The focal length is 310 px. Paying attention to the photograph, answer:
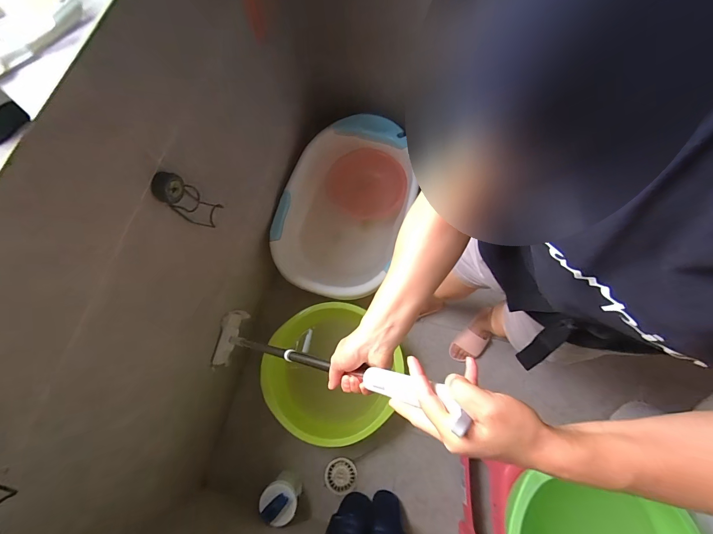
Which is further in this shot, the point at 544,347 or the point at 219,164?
the point at 219,164

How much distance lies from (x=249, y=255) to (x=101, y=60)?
629mm

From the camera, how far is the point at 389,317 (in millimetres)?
380

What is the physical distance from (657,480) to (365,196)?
46.91 inches

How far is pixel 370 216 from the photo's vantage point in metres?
1.255

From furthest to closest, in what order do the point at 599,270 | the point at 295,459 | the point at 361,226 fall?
the point at 361,226
the point at 295,459
the point at 599,270

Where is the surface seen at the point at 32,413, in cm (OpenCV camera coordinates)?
(-47.9, 21.7, 46.4)

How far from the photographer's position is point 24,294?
0.420 m

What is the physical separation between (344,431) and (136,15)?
1.137 metres

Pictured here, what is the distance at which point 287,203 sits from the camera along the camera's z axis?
1.227m

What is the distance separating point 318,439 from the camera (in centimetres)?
95.7

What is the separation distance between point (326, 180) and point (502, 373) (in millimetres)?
1043

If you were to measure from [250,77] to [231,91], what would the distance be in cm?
7.3

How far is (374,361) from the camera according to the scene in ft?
1.300

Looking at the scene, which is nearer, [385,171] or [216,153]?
[216,153]

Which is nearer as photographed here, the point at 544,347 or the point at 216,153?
the point at 544,347

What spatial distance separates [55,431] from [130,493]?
340mm

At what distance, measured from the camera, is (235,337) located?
100.2 centimetres

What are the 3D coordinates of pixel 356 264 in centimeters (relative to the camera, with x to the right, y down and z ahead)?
(-0.1, -1.2, 126.9)

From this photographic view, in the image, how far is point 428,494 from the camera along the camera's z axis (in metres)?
1.075

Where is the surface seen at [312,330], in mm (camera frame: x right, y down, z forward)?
(-155, 227, 1114)

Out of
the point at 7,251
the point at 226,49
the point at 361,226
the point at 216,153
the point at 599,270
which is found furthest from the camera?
the point at 361,226

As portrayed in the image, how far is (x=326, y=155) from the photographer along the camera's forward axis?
1304 mm
